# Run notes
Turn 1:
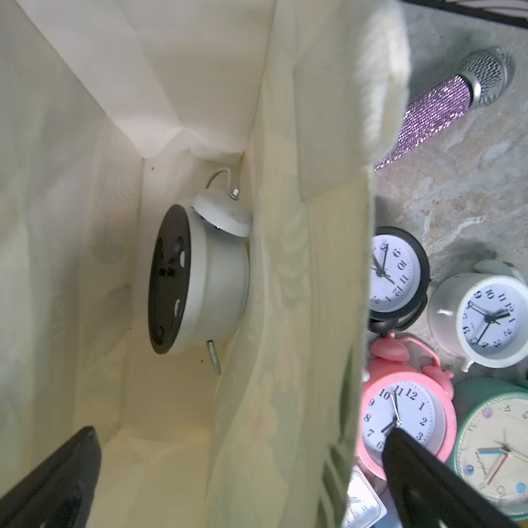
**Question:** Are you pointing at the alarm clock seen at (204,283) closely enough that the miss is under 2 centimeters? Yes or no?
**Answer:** no

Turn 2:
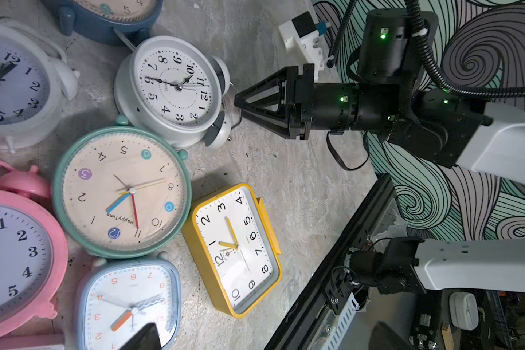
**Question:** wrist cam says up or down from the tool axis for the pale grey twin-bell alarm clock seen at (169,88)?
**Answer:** up

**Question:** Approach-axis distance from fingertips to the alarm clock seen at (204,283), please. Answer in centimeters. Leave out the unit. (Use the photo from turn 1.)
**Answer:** 12.2

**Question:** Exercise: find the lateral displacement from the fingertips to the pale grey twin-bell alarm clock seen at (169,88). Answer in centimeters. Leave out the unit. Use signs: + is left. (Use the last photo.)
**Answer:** 10.9

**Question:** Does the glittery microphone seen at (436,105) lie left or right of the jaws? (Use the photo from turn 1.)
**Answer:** right

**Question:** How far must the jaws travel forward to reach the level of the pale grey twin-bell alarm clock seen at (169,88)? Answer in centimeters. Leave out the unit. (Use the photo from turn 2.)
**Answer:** 23.6

